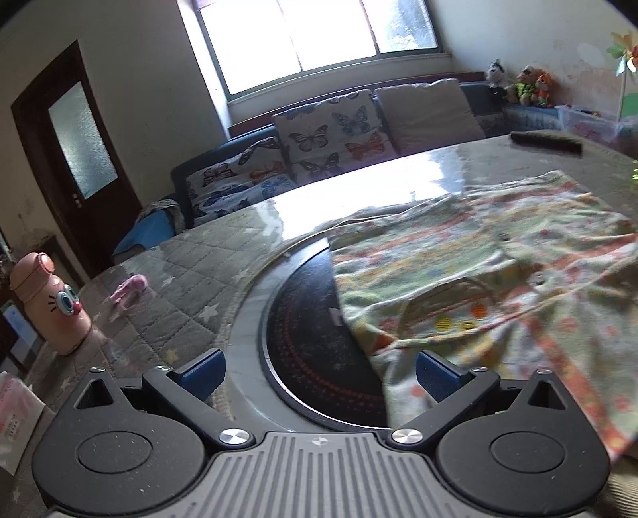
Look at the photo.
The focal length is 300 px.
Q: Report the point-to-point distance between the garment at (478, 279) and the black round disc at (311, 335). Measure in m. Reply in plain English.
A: About 0.14 meters.
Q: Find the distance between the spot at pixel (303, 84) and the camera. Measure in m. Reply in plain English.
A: Around 2.06 meters.
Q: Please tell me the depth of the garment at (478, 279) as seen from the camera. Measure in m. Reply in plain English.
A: I'd estimate 0.20 meters.
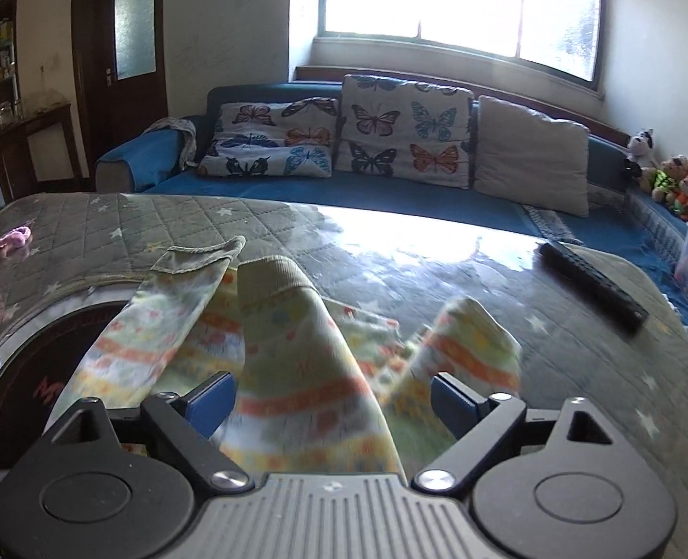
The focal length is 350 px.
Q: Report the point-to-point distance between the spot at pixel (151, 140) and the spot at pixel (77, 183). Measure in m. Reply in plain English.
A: About 1.54 meters.
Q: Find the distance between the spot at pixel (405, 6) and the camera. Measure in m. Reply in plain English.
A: Around 1.88 meters.
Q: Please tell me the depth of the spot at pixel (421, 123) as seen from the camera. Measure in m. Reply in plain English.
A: I'd estimate 1.43 meters.
